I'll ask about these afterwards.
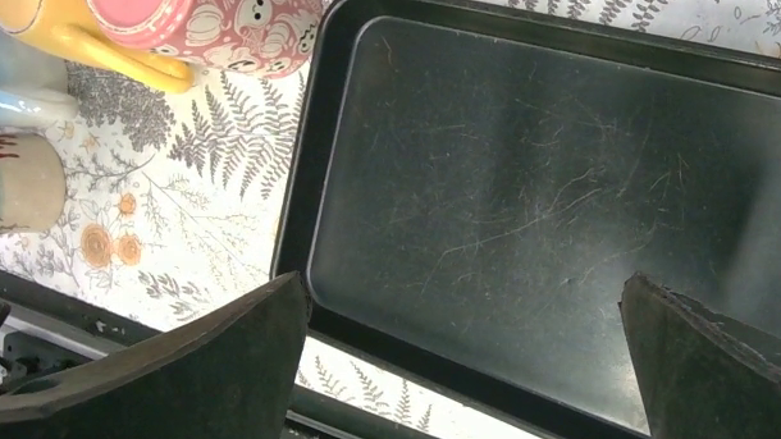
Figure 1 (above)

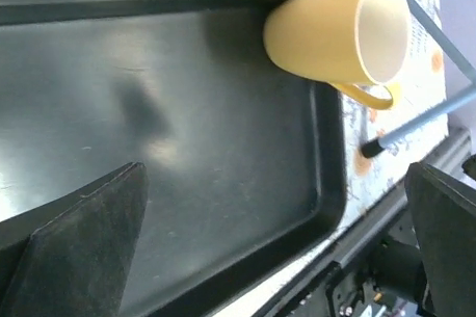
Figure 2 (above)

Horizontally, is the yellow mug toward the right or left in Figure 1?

left

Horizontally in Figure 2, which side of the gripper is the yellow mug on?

right

